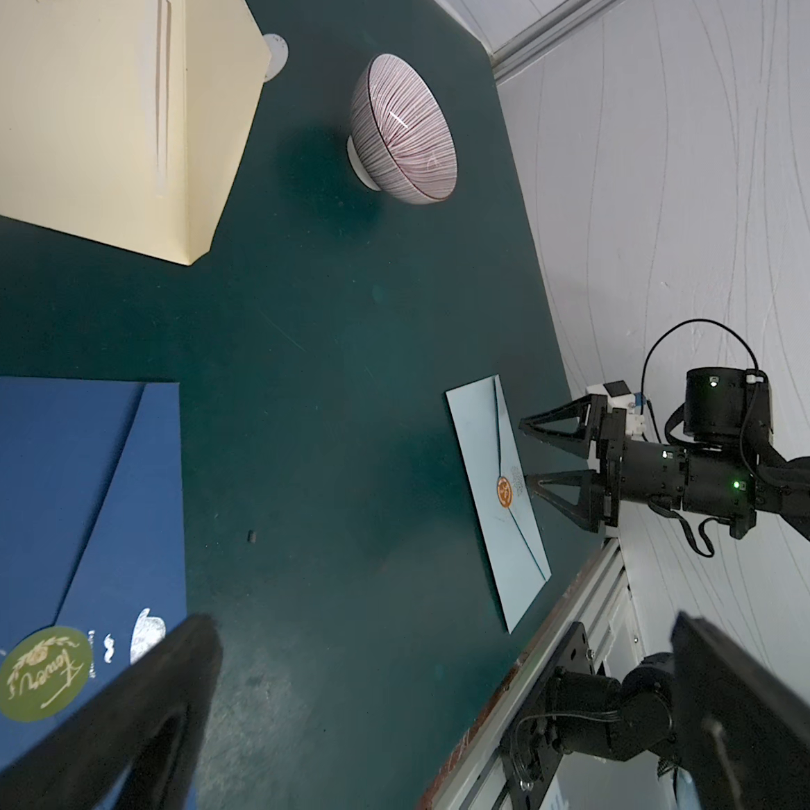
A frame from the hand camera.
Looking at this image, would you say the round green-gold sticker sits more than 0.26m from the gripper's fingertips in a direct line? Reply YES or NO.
NO
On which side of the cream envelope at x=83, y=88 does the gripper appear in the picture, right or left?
right
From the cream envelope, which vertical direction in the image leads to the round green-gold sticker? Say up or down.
down
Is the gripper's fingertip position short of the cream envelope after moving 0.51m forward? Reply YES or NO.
NO
